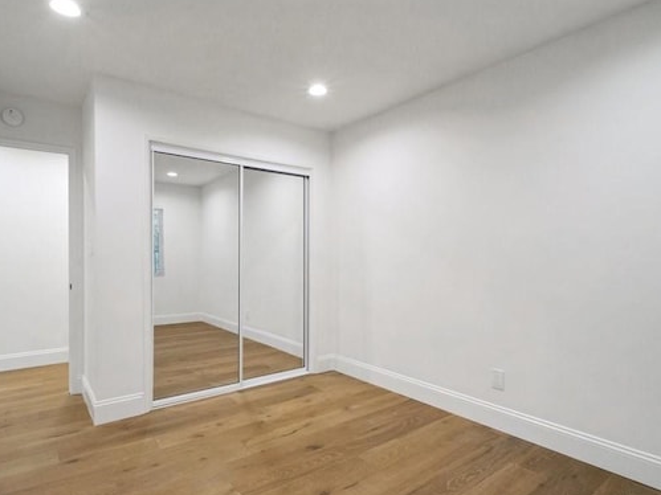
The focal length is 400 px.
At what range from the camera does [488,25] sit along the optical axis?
240 centimetres

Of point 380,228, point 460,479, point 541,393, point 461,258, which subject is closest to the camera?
point 460,479

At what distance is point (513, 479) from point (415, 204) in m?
2.10

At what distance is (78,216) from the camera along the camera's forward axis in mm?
3492

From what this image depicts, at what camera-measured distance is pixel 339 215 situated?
424cm

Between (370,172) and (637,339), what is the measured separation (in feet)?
8.08

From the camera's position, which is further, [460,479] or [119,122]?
[119,122]

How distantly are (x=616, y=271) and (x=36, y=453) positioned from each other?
11.9 feet

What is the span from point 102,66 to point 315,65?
1.51 m

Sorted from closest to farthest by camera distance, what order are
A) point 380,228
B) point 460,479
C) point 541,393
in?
1. point 460,479
2. point 541,393
3. point 380,228

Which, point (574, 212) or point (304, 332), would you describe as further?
point (304, 332)

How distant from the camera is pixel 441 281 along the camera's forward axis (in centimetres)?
320

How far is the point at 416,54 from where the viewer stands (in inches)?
108

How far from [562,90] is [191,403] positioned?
3540 mm

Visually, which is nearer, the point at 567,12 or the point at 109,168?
the point at 567,12

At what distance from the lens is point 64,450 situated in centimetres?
244

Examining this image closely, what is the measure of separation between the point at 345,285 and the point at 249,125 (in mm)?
1841

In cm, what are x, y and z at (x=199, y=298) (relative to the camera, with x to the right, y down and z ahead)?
(-127, 50, 381)

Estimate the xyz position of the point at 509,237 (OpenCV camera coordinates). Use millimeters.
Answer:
(1231, -66, 2761)

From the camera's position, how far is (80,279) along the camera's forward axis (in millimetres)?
3456

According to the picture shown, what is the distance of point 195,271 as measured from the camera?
3.81 metres

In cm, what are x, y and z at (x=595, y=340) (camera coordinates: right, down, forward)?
(156, 55, 235)

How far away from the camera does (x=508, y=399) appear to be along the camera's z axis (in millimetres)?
2749
